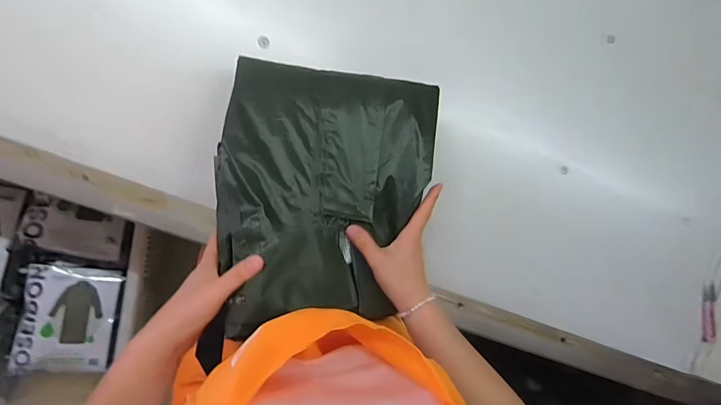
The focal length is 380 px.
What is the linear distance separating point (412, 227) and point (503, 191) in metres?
0.687

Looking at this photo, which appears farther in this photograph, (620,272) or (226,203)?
(620,272)

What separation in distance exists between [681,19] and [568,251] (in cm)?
52.2

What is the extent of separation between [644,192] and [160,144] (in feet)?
2.873

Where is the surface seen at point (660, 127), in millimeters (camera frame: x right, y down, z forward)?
(564, -142, 711)

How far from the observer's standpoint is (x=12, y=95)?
0.464 meters

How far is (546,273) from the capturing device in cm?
101.1

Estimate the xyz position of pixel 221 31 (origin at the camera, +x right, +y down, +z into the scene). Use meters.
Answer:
(-0.200, -0.247, 0.546)

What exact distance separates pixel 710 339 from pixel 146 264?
1226 millimetres

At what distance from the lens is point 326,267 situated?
1.305 feet

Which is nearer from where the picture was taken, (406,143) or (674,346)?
(406,143)

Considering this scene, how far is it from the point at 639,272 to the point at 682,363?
0.211 meters

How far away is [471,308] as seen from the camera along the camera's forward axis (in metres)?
0.579

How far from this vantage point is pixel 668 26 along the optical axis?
641mm

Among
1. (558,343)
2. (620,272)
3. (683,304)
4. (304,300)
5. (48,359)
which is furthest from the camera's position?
(48,359)

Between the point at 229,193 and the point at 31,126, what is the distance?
0.949 ft

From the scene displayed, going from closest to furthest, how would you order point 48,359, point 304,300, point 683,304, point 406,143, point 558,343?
point 304,300 < point 406,143 < point 558,343 < point 683,304 < point 48,359

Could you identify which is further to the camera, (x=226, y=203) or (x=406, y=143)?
(x=406, y=143)

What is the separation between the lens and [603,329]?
924mm

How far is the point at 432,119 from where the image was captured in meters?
0.467

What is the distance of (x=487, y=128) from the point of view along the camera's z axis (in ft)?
3.224

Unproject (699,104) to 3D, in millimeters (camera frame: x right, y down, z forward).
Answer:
(585, -169, 652)

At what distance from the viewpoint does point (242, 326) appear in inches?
13.59
